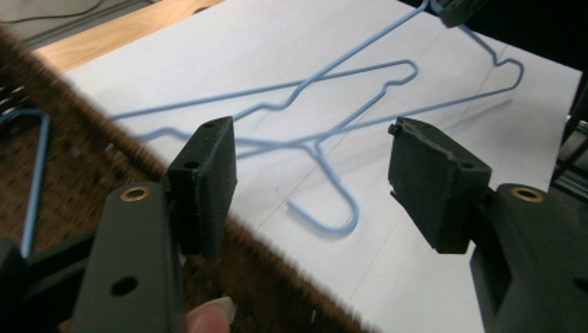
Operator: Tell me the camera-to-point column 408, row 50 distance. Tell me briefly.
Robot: Looking through the camera, point column 408, row 50 is about 0.436 metres away.
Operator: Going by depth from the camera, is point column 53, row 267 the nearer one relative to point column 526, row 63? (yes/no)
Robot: yes
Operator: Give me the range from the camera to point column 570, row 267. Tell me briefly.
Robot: Point column 570, row 267 lies at roughly 0.054 metres from the camera.
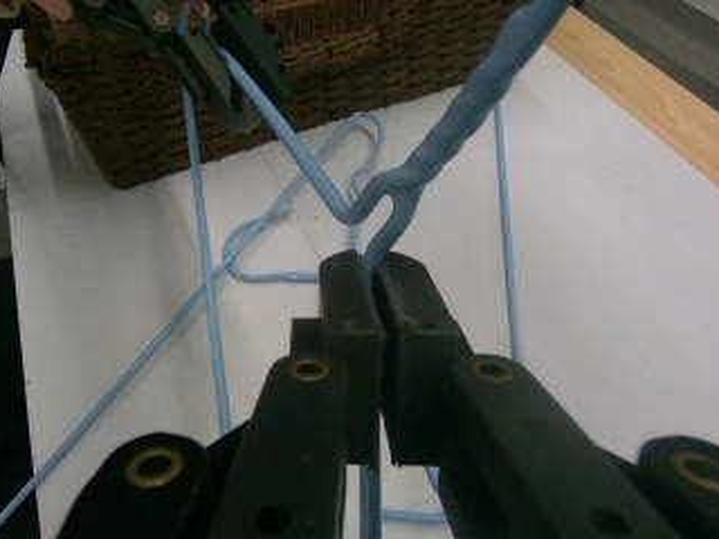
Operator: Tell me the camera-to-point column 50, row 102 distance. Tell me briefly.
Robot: Looking through the camera, point column 50, row 102 is about 0.414 metres away.
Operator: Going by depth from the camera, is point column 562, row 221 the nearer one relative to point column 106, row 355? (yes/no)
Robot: no
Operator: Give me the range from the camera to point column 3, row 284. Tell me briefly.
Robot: Point column 3, row 284 lies at roughly 0.422 metres from the camera.
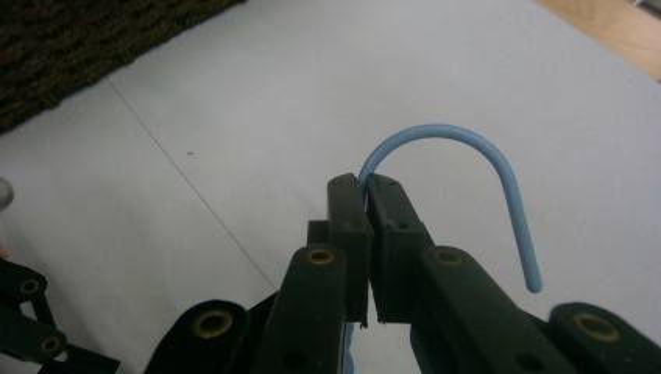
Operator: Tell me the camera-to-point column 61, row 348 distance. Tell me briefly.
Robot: Looking through the camera, point column 61, row 348 is about 0.123 metres away.
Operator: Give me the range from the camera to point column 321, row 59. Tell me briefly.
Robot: Point column 321, row 59 lies at roughly 0.244 metres from the camera.
